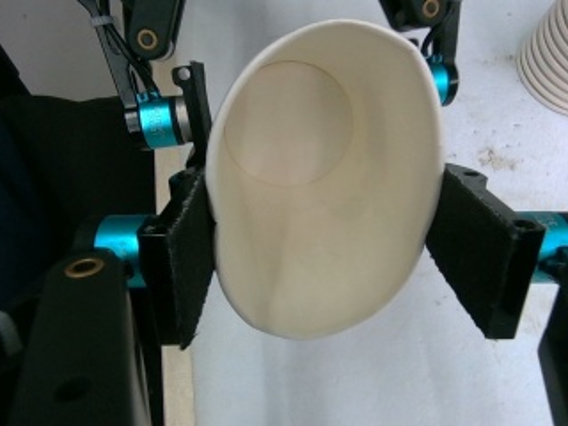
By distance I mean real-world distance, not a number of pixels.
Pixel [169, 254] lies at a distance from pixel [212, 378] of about 126 mm.
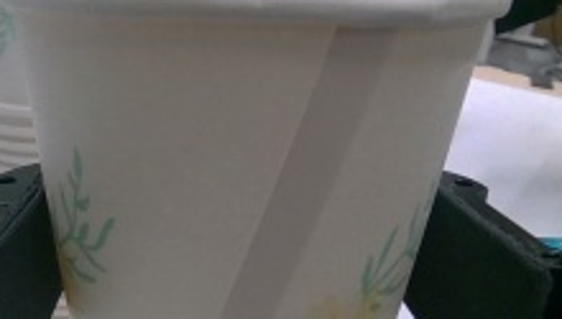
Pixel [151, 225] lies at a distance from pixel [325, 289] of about 24 mm.
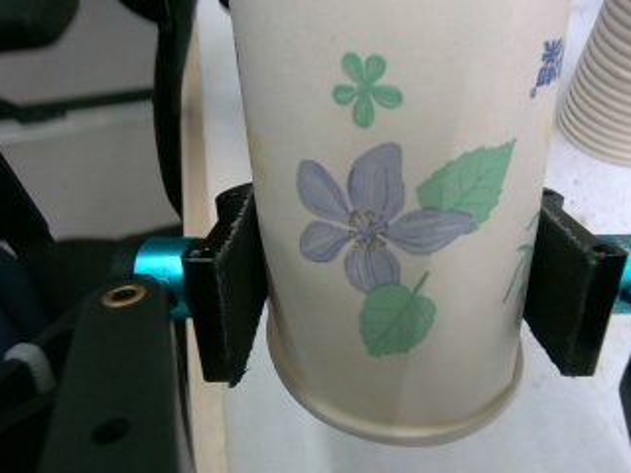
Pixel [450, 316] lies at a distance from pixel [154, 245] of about 58 mm.
